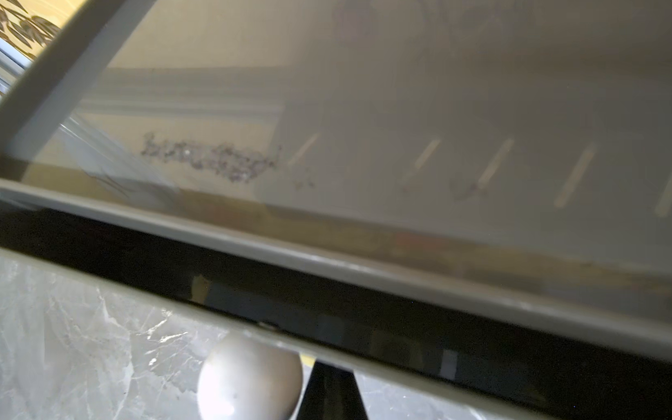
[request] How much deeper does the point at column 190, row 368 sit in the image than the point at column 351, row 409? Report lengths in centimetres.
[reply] 18.7 cm.
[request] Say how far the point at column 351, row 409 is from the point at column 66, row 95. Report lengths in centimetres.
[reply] 13.6 cm.
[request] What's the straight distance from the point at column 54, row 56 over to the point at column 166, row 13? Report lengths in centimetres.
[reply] 4.3 cm.
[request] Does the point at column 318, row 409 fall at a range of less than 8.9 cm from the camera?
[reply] Yes.
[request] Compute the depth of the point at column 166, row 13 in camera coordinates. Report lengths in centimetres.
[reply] 10.9 cm.
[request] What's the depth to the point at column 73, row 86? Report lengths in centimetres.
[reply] 9.8 cm.
